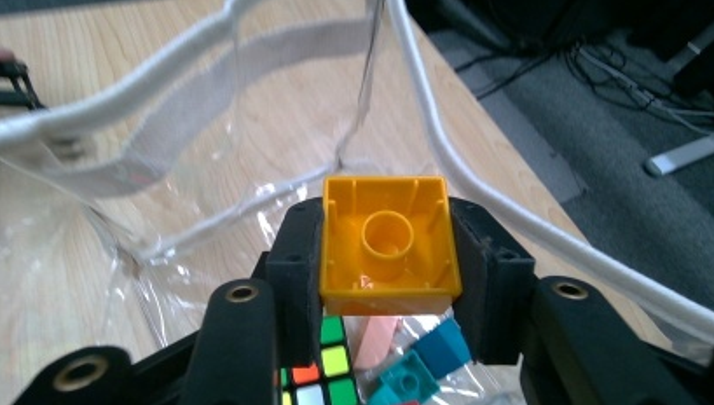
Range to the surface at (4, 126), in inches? 4.0 in
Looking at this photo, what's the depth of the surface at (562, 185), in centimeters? 123.7 cm
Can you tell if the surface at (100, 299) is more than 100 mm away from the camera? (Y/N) Y
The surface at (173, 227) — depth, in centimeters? 30.6 cm
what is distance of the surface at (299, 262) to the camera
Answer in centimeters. 6.9 cm
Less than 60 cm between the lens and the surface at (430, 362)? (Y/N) Y
